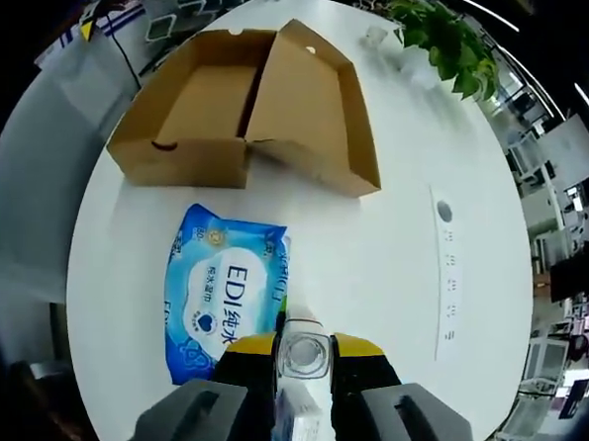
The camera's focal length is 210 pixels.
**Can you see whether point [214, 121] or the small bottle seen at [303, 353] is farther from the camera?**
Point [214, 121].

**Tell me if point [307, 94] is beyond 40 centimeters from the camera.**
No.

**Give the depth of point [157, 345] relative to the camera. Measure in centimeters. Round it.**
17 centimeters.

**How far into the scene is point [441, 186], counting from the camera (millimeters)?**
320 millimeters.

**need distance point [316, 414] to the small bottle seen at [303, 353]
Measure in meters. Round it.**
0.11 meters.

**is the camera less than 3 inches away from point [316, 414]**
No.

